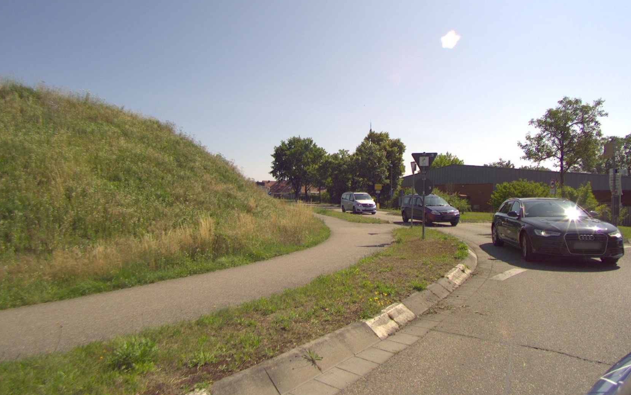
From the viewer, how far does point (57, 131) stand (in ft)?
30.6

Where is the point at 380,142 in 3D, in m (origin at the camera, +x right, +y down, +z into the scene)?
(9.85, -8.03, 57.99)

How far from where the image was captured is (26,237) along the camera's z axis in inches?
284

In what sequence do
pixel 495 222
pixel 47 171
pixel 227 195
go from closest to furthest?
1. pixel 47 171
2. pixel 495 222
3. pixel 227 195

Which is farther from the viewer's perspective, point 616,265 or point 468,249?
point 468,249

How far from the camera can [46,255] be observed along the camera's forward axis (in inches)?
269

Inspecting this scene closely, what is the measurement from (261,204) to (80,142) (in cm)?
633

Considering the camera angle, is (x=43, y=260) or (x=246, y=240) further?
(x=246, y=240)

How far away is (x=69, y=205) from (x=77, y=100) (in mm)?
6727

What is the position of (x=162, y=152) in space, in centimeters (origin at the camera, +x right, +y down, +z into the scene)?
(-558, -158, 1368)

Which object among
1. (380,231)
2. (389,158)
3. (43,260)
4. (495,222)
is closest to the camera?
(43,260)

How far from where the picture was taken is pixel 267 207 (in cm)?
1574

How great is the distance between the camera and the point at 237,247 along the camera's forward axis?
9013 millimetres

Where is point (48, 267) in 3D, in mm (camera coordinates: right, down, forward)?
(-4359, 1093, 6106)

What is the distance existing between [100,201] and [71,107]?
20.1 ft

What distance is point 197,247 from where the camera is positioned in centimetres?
819

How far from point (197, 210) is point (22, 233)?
4054 millimetres

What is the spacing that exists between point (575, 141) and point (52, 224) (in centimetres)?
1859

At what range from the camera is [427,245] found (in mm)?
10801

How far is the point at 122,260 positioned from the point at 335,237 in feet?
26.3

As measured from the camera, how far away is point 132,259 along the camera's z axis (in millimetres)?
7006

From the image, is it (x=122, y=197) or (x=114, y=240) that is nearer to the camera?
(x=114, y=240)

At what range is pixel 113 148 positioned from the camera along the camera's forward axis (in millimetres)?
11593
